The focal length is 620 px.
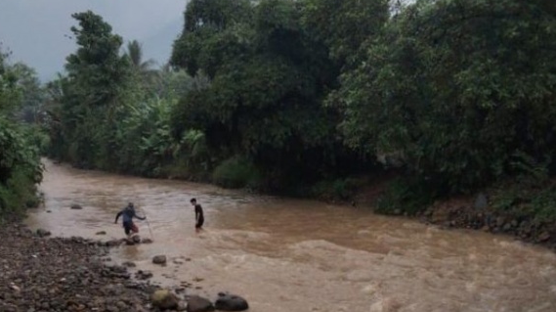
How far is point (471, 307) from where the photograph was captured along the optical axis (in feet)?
29.4

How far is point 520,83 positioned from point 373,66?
3.04 meters

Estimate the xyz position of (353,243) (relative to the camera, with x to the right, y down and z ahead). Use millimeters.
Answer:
(1749, 2022, 14378)

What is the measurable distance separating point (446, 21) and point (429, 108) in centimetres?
746

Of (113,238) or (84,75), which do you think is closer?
(113,238)

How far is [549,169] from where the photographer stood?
1607 centimetres

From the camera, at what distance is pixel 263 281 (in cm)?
1078

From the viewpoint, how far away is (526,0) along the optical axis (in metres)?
8.34

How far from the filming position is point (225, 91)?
21754 millimetres

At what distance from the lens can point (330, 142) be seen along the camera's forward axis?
2201 centimetres

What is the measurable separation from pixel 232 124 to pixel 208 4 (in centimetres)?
660

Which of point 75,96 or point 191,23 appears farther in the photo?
point 75,96

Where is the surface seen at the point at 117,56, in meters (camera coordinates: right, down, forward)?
(-10.18, -6.33, 39.09)

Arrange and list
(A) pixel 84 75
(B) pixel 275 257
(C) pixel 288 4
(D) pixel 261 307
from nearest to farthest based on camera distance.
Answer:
(D) pixel 261 307 → (B) pixel 275 257 → (C) pixel 288 4 → (A) pixel 84 75

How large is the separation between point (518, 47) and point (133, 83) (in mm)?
34313

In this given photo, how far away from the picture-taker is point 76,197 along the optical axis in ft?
84.8

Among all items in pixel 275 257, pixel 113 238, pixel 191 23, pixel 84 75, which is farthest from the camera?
pixel 84 75

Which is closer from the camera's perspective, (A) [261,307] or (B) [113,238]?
(A) [261,307]

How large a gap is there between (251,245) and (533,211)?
6609mm

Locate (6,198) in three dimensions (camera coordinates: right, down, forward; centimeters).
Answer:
(-794, 123, 1800)

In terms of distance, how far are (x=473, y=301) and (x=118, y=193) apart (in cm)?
2067

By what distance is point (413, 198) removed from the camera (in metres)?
18.3

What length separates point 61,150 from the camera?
51.2 meters
